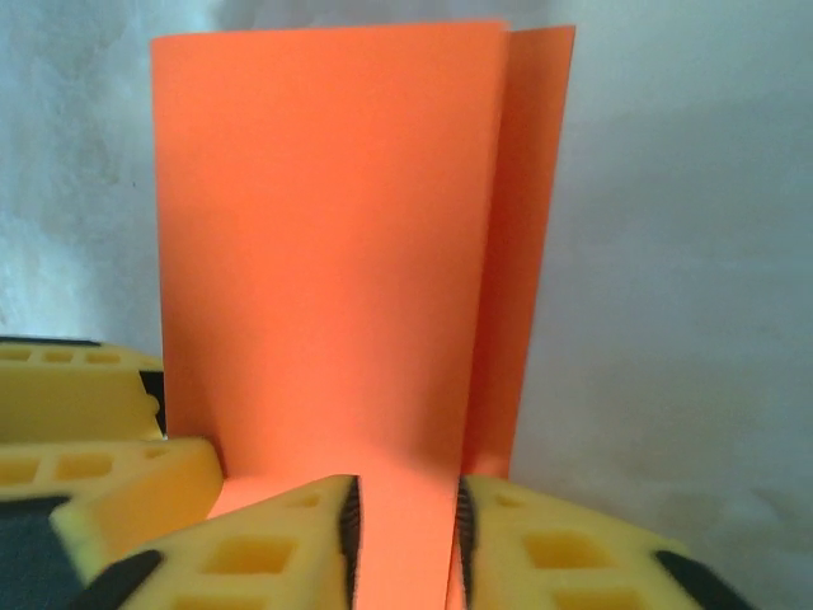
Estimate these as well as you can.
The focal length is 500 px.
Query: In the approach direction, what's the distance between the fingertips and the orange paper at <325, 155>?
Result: 0.025 m
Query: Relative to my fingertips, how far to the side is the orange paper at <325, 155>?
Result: 0.015 m left
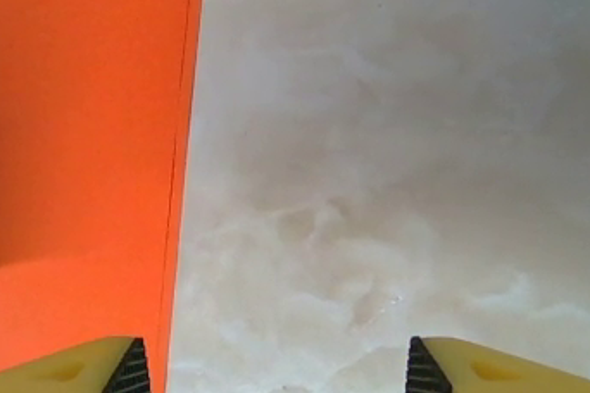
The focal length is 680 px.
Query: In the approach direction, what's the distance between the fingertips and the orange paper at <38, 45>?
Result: 0.099 m
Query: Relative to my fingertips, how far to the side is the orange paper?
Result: 0.062 m left
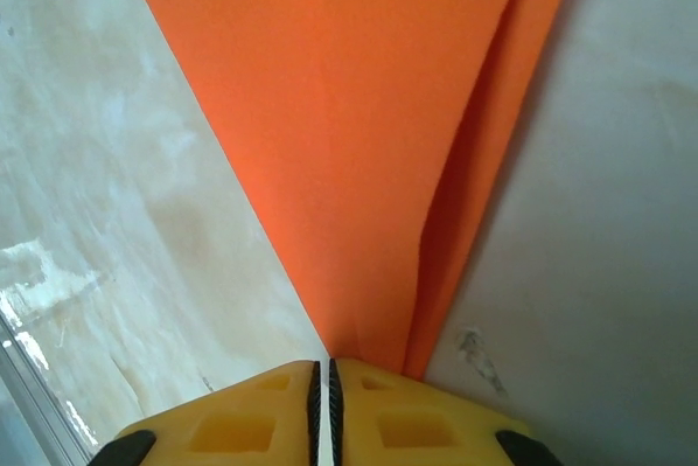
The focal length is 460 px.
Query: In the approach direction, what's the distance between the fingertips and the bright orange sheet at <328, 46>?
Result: 0.009 m
